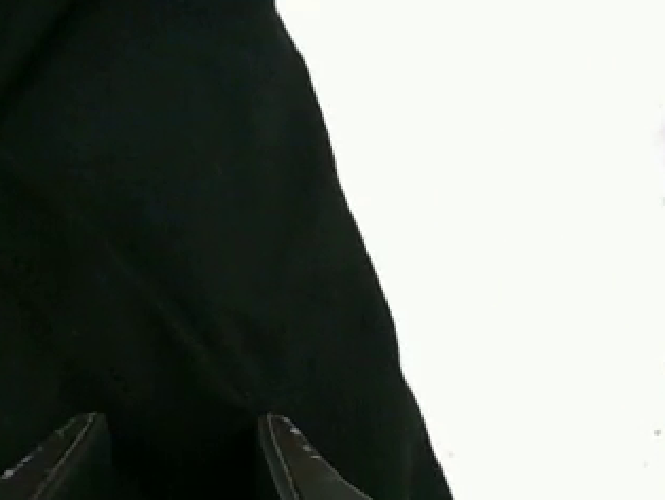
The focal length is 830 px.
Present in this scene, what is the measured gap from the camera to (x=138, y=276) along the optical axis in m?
0.15

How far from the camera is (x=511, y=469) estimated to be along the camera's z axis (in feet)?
0.54

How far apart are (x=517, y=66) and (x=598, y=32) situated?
0.73 inches

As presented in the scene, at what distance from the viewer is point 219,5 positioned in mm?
167

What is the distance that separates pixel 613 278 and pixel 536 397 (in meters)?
0.03

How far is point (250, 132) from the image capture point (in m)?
0.16

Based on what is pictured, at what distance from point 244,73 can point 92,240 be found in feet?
0.15

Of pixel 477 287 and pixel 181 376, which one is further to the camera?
pixel 477 287

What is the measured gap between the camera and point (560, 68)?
0.18 m

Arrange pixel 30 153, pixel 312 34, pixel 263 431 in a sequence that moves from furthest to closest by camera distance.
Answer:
pixel 312 34
pixel 30 153
pixel 263 431

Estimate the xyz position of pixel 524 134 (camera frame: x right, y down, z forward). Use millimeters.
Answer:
(38, -23, 178)

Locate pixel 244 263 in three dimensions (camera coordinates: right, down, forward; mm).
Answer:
(-17, 3, 155)

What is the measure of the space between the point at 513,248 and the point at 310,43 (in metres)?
0.06

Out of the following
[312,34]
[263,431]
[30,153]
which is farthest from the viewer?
[312,34]

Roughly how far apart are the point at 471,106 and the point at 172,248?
0.07m

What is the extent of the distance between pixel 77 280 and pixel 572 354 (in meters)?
0.10

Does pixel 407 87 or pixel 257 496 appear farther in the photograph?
pixel 407 87

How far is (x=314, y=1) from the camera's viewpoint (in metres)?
0.17

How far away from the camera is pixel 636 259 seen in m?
0.18

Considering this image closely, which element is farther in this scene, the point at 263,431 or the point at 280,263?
the point at 280,263

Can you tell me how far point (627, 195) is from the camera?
0.18 meters

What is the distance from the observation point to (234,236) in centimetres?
15.6

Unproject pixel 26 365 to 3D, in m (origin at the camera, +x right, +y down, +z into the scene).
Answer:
(-0.056, 0.021, 0.144)
